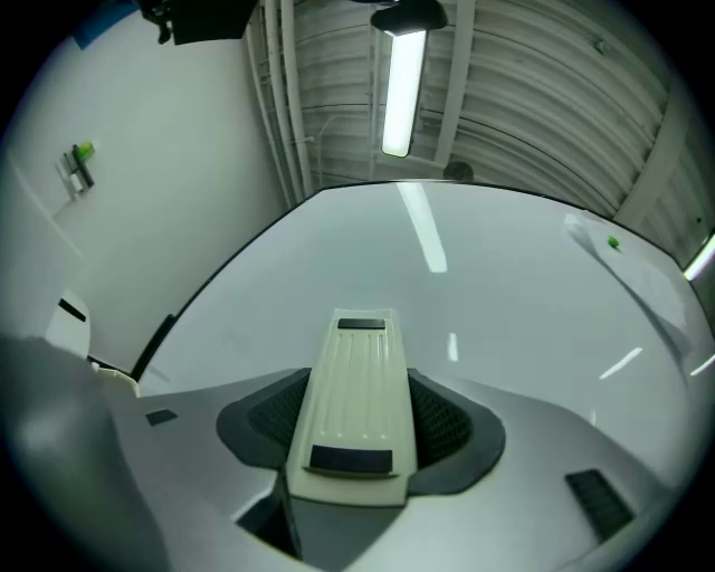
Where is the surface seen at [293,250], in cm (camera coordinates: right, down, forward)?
(-10.8, -5.8, 27.0)

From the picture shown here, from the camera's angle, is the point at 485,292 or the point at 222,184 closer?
the point at 485,292

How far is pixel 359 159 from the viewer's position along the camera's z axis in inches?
57.36

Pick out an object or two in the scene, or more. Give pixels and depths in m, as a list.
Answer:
- whiteboard (479, 302): 0.134 m
- eraser (353, 397): 0.075 m

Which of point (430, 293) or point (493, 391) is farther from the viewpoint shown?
point (430, 293)

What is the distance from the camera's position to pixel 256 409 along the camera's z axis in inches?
1.93

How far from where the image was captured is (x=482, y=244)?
0.599 feet

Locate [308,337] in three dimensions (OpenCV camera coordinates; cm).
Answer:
(-4.6, 4.9, 15.1)

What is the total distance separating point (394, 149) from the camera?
98.9cm

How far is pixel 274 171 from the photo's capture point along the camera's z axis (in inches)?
63.05

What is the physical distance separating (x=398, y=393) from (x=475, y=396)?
6.1 cm

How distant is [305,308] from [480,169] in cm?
165.4

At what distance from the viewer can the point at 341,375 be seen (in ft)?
0.275

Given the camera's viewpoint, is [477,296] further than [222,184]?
No

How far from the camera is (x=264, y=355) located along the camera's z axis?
5.77 inches

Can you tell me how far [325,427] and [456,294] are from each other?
0.480 ft

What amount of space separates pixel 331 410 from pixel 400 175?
1660 millimetres

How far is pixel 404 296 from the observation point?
0.158 m
